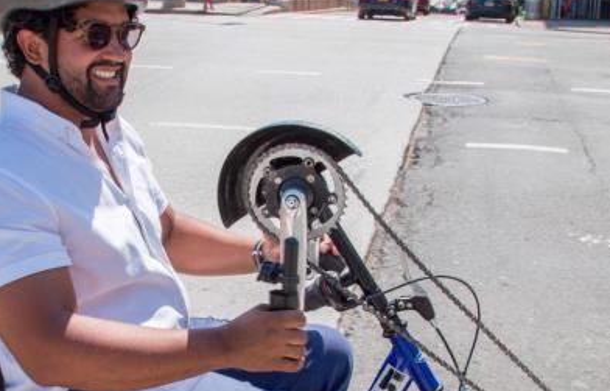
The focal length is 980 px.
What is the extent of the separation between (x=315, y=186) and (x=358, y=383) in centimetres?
222

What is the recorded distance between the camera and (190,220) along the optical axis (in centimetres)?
298

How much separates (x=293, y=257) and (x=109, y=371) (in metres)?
0.50

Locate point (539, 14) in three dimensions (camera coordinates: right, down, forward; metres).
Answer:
(9.14, -7.03, 40.07)

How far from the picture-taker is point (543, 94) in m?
14.2

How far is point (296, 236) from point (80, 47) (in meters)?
0.77

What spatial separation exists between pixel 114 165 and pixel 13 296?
600 mm

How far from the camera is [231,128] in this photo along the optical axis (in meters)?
10.5

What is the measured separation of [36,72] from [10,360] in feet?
2.27

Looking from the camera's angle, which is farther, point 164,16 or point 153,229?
point 164,16

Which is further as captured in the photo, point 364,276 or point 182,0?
point 182,0

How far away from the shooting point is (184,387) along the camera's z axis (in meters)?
2.29

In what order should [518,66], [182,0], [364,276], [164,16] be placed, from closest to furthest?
[364,276] < [518,66] < [164,16] < [182,0]

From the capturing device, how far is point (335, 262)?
2555 millimetres

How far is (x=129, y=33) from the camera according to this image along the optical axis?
2.45 m

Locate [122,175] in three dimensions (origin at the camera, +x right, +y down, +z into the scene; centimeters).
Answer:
(-48, -5, 254)

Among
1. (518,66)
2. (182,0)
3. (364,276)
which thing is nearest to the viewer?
(364,276)

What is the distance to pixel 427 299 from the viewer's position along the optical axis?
2.48m

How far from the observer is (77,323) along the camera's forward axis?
6.73 ft

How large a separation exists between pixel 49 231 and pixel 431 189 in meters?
6.27

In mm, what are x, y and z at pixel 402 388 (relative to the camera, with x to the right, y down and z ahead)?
(250, 498, 2513)

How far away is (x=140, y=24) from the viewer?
99.7 inches
